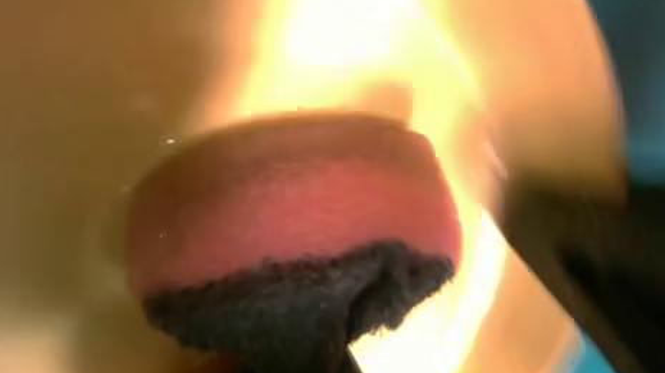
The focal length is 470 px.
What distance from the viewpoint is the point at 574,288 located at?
3.60 inches

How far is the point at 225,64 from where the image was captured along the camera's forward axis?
0.068m

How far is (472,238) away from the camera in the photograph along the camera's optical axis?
108mm

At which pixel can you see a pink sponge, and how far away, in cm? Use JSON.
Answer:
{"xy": [297, 215], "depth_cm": 6.9}

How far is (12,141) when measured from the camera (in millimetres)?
62

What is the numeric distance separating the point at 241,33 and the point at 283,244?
0.031m

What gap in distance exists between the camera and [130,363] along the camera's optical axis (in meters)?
0.083

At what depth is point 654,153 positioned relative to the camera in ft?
0.395

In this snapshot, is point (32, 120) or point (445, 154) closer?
point (32, 120)

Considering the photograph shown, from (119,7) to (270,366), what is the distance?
0.188 feet

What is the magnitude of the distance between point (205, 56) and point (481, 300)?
9.3 centimetres

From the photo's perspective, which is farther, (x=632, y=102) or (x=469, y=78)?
(x=632, y=102)

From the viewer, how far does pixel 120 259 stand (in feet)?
0.246

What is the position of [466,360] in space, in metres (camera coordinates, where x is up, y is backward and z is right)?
(-0.048, -0.131, 0.036)

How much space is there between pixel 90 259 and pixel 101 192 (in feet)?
0.039

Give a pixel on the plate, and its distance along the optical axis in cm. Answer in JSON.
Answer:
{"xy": [7, 98], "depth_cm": 5.9}

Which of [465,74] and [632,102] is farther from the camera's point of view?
[632,102]

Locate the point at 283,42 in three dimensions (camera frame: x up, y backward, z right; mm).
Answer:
(21, -70, -7)

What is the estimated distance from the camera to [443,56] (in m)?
0.083
